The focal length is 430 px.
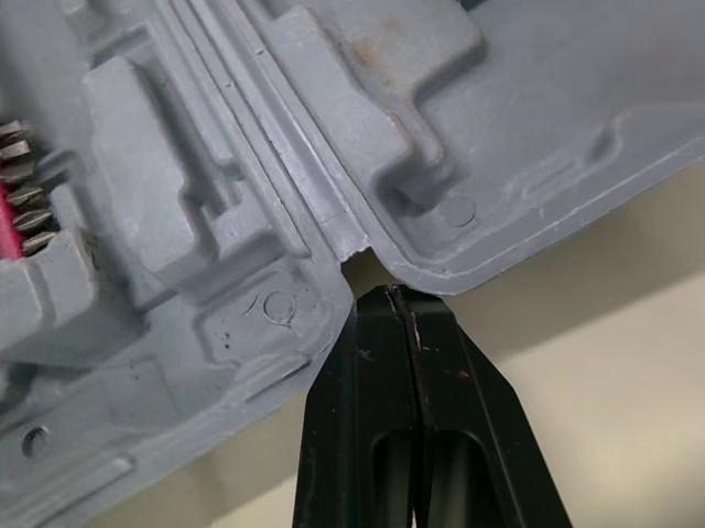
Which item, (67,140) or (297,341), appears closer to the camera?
(297,341)

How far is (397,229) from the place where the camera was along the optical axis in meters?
0.094

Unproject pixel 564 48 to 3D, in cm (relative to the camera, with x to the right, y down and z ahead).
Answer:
(5.1, -5.2, 10.4)

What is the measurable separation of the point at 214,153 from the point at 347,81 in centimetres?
3.7

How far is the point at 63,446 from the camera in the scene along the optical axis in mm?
109

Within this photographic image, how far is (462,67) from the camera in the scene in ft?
0.348

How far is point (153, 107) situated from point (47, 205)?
4.2cm

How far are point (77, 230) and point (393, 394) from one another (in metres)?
0.096

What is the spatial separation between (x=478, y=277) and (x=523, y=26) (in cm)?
6.8

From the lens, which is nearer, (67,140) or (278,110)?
(278,110)

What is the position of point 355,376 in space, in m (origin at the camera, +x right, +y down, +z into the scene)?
(0.000, 0.017, 0.065)

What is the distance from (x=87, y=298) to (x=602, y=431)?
0.413 ft

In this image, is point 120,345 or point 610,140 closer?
point 610,140

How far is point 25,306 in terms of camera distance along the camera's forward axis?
0.103 meters

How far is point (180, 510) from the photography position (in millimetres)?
101

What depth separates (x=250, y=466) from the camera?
103mm

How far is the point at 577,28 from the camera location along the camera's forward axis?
0.341 feet

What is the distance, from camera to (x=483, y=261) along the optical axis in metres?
0.086

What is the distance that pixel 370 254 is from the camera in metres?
0.100

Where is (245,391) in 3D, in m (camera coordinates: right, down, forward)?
(-0.025, 0.029, 0.098)

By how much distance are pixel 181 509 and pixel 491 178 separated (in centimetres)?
10.8
